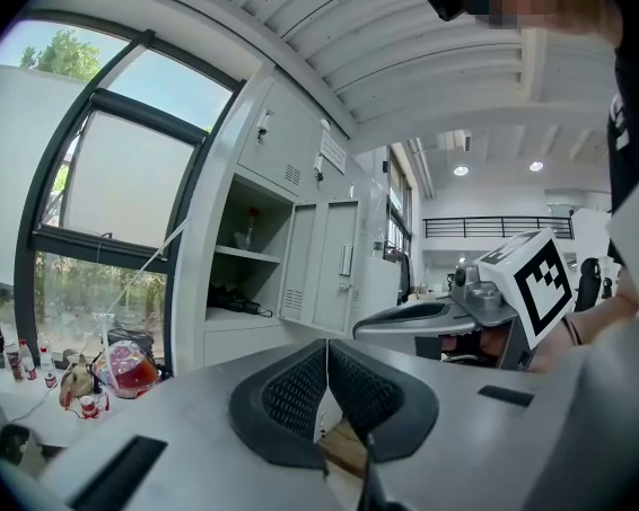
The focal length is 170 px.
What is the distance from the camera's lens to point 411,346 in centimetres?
11.2

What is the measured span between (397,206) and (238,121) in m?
4.42

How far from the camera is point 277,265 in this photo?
2.117ft

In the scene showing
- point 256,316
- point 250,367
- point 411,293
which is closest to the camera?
point 250,367

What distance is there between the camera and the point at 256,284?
713 mm

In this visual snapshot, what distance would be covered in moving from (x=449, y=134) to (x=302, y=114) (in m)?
5.29

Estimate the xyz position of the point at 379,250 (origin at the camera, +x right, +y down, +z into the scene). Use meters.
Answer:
(0.440, -0.033, 1.199)

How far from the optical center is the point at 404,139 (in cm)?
149.6

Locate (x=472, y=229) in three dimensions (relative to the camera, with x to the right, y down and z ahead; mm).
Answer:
(5314, -913, 4702)

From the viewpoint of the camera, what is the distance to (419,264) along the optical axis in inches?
208.21

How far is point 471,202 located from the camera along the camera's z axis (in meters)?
4.65

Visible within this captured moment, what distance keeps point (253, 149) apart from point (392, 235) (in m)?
3.89

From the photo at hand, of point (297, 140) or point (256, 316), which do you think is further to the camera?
point (297, 140)

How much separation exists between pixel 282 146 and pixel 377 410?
70.0 centimetres

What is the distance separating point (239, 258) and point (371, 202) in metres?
0.93

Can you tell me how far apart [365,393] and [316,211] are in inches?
21.30

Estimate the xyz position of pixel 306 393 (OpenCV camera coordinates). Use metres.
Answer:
(-0.007, 0.074, 0.077)

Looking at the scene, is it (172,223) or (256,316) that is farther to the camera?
(172,223)

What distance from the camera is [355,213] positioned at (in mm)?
511

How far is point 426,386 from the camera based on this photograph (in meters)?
0.05

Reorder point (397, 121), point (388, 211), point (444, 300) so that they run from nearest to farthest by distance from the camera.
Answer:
point (444, 300) < point (397, 121) < point (388, 211)

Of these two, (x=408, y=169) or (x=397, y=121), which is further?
(x=408, y=169)

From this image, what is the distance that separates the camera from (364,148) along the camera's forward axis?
1.78 metres
